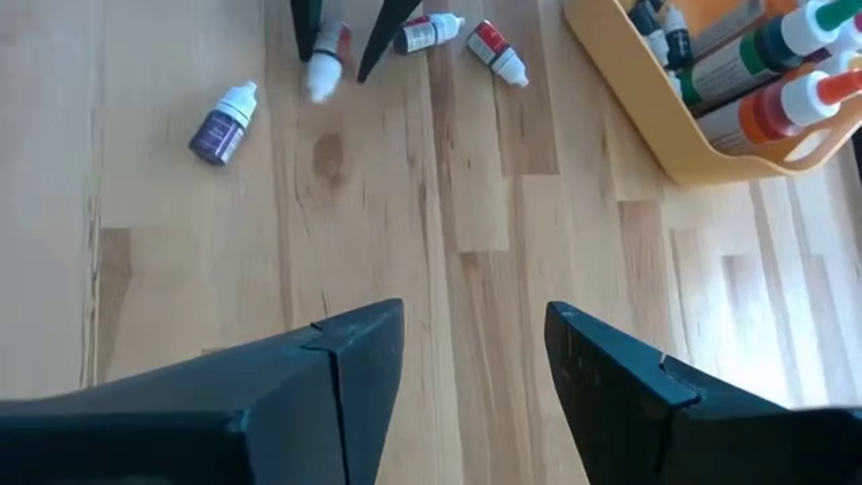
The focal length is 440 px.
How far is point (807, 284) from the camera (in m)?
0.36
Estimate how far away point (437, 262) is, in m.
0.26
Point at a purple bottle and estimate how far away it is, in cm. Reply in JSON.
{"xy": [213, 143], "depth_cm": 21.6}
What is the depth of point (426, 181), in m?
0.27
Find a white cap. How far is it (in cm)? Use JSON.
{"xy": [237, 105], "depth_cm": 22.4}
